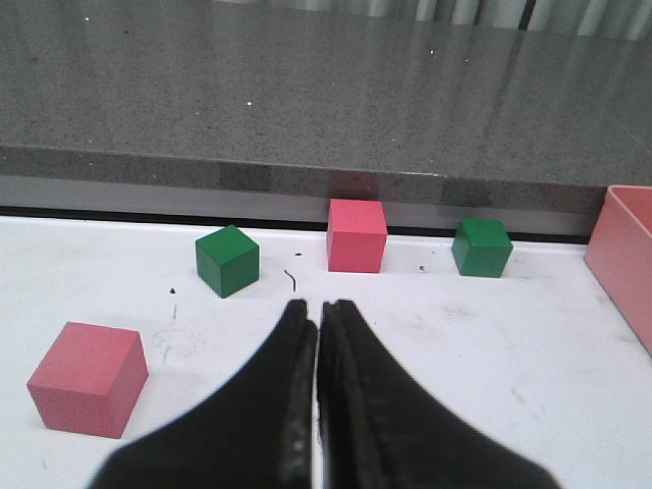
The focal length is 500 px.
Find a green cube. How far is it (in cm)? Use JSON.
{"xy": [227, 261], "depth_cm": 49.6}
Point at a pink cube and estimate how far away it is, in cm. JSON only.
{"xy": [357, 235], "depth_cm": 53.6}
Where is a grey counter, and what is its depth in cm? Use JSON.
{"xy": [305, 93], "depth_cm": 72.2}
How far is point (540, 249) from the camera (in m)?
0.636
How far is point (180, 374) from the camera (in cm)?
44.6
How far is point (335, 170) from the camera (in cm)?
56.8
